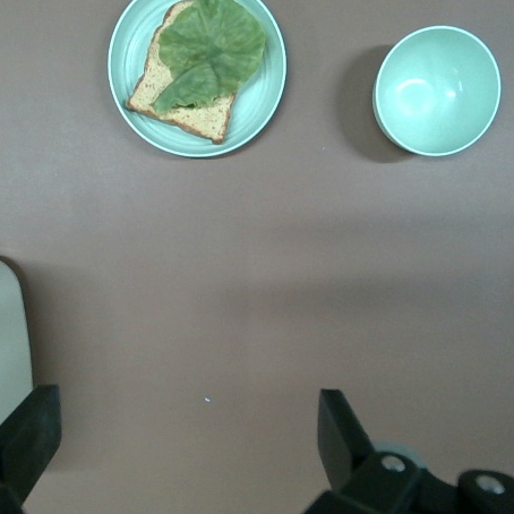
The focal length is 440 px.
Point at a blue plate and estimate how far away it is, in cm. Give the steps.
Pixel: (257, 100)
Edge pixels: (108, 65), (285, 65)
Size in pixels = 285 - 108 = 177 px
True size: about 19.9 cm
Depth = focal length * true size / size in pixels = 440 * 19.9 / 177 = 49.5 cm
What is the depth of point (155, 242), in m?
0.535
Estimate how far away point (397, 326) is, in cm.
55.3
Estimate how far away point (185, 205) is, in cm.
53.0
